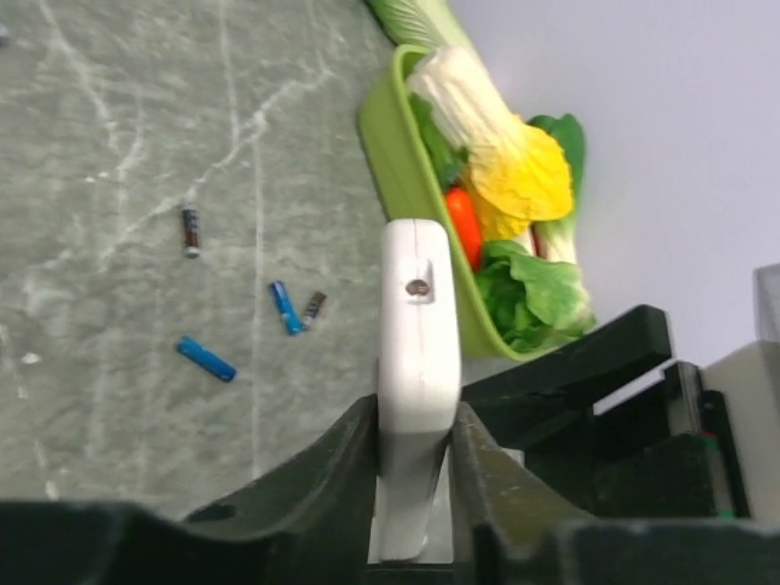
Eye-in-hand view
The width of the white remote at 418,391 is 1.8 centimeters.
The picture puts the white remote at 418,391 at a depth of 12.1 centimeters.
